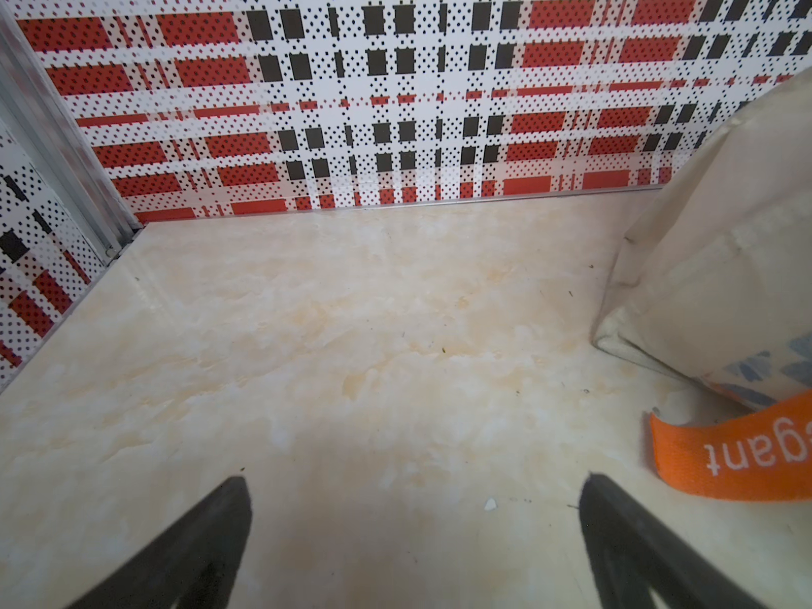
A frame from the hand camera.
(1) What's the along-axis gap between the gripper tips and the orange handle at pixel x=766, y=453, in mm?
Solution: 44
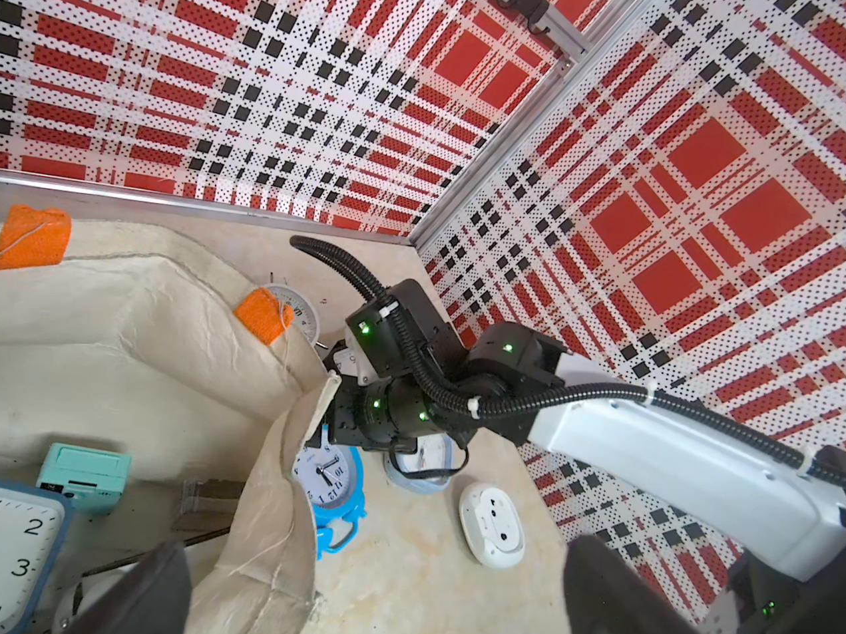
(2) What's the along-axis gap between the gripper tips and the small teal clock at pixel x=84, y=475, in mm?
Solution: 199
